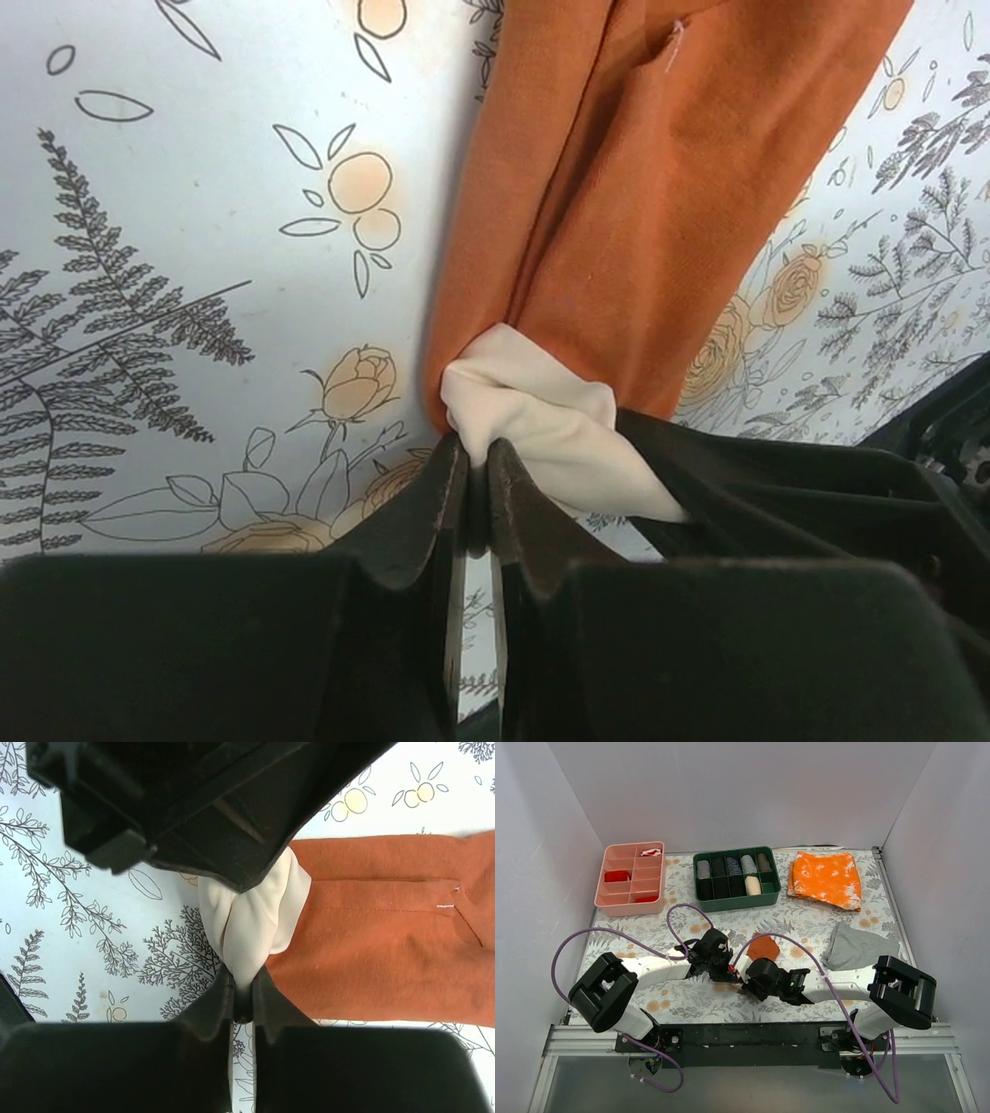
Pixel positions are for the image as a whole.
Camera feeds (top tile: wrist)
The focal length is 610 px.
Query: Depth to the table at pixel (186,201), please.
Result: The table at pixel (186,201) sits about 10.2 centimetres away.
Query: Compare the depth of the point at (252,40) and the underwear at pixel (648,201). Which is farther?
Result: The underwear at pixel (648,201), by depth.
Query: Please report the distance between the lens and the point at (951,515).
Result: Roughly 13.4 centimetres from the viewpoint.
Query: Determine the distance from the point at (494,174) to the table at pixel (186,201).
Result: approx 5.8 centimetres
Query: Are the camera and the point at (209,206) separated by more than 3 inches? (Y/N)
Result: Y
